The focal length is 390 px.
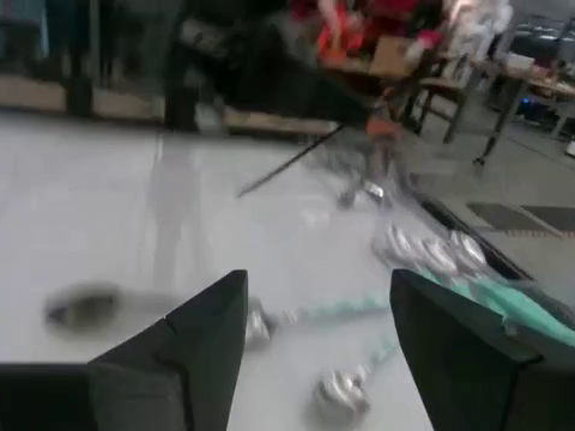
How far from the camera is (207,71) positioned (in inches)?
9.25

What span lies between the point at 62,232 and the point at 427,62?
143.16 inches

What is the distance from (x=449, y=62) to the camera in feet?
11.366

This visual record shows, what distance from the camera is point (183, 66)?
0.222 m

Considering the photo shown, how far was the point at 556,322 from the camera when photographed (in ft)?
1.268

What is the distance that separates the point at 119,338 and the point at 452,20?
3881mm

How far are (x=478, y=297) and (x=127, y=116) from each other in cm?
58.2

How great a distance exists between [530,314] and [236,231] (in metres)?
0.317

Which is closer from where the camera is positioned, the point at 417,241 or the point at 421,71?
the point at 417,241

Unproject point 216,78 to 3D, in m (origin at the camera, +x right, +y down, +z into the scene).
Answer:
(-0.045, -0.085, 0.241)

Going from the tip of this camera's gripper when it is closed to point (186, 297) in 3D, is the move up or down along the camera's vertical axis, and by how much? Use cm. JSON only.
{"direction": "down", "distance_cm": 5.3}

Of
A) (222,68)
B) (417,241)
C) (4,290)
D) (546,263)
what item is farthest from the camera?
(546,263)

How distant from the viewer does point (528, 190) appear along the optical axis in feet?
11.247

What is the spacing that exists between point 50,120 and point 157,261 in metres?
0.397

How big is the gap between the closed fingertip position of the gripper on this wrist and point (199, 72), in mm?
172

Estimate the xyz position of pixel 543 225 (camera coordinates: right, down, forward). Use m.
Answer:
(1.896, 0.077, 2.868)

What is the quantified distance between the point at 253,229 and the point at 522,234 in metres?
2.867

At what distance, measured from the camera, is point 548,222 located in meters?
2.940

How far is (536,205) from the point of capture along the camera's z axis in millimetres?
3165

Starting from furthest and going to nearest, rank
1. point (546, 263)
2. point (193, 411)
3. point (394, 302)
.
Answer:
point (546, 263) > point (394, 302) > point (193, 411)

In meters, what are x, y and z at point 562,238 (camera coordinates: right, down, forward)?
(2.038, 0.174, 2.867)

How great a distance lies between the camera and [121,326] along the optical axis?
0.295 m

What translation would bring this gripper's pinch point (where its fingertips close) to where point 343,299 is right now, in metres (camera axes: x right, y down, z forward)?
(0.045, 0.064, 0.270)

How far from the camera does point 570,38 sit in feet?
12.927

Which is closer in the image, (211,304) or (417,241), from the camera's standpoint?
(211,304)

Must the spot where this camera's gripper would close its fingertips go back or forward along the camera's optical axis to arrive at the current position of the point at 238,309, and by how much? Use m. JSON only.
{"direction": "back", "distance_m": 0.020}

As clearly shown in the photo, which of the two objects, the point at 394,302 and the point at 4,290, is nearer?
the point at 394,302
